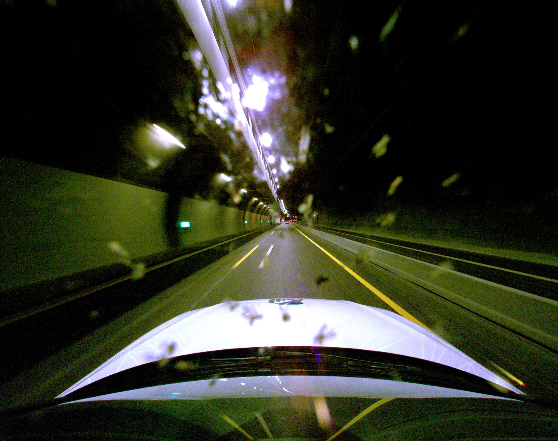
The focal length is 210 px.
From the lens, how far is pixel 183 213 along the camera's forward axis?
43.1 feet

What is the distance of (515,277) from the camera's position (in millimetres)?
5341

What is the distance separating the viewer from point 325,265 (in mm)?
6969

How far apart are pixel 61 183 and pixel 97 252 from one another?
93.3 inches

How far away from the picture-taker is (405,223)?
59.4 feet

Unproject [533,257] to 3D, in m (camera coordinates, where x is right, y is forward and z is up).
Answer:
(9.04, 7.53, -1.38)

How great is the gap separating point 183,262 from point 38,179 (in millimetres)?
4437

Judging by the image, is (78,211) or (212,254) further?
(212,254)

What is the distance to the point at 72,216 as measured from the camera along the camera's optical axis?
6.28 m

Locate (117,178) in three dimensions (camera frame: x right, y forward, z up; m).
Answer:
(-6.05, 7.64, 1.47)

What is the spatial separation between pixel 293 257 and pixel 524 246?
9.95 meters

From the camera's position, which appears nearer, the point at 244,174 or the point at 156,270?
the point at 156,270

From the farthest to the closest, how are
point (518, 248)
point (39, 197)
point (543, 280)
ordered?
point (518, 248) > point (39, 197) > point (543, 280)

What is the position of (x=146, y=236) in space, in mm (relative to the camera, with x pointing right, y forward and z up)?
(-6262, 9620, -767)

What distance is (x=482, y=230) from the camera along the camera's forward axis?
10968 millimetres

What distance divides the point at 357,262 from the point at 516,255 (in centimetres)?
632

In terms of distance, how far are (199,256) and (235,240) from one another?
7.33 meters

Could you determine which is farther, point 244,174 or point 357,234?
point 357,234

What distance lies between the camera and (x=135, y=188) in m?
8.64

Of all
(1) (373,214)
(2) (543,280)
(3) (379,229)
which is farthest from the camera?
(1) (373,214)

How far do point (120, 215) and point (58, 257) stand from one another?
8.65 feet

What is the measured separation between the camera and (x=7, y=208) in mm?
4837

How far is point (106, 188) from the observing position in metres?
7.33
